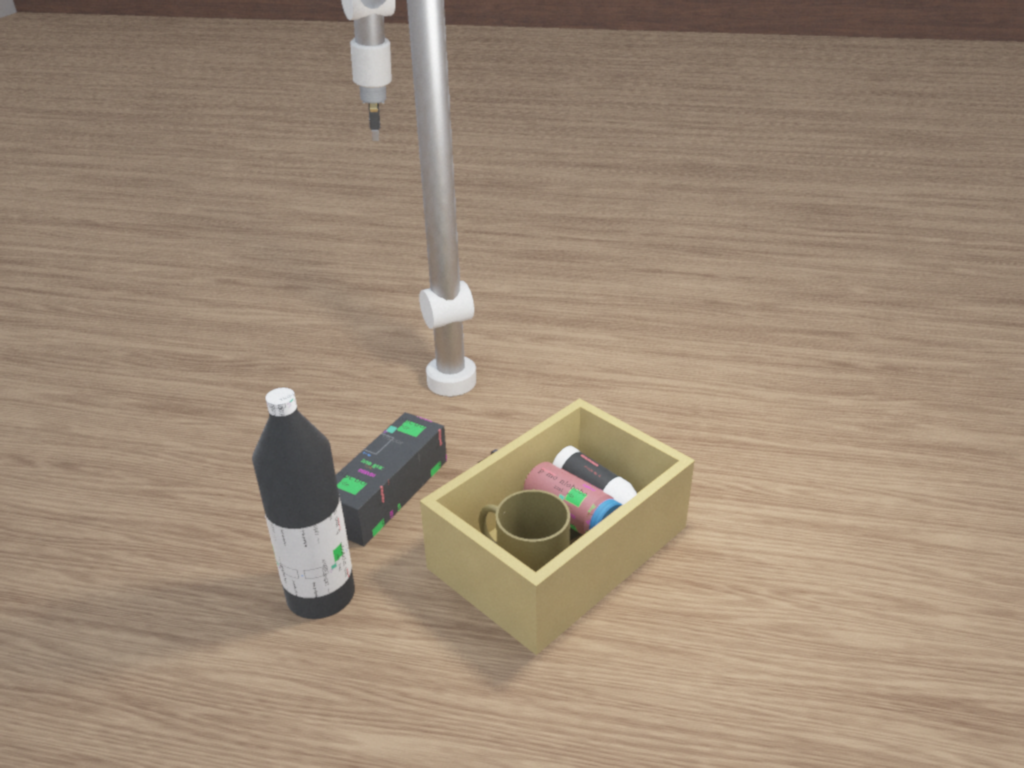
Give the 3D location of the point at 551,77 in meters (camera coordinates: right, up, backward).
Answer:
(0.136, 1.052, -3.011)

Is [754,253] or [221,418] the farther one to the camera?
[754,253]

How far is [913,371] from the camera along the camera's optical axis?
151.7 centimetres

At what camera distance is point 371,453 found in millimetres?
1248

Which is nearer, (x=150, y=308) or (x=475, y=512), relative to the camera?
(x=475, y=512)

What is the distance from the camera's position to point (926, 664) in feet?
3.36

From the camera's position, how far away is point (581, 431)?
50.00 inches

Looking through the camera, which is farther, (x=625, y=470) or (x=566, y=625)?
(x=625, y=470)

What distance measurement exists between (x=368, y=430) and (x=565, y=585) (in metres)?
0.51

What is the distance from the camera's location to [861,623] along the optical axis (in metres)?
1.07

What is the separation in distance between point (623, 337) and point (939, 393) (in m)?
0.54

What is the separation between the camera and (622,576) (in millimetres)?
1130

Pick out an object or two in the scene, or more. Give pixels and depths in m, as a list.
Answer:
- jar [574, 494]: 1.137 m
- box [389, 474]: 1.210 m

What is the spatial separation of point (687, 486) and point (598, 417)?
15.7 cm

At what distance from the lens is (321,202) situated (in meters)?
2.16

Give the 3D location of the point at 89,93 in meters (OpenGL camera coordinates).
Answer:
(-1.420, 0.977, -2.949)

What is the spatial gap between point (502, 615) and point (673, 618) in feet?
0.70

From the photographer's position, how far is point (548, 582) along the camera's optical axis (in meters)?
0.99
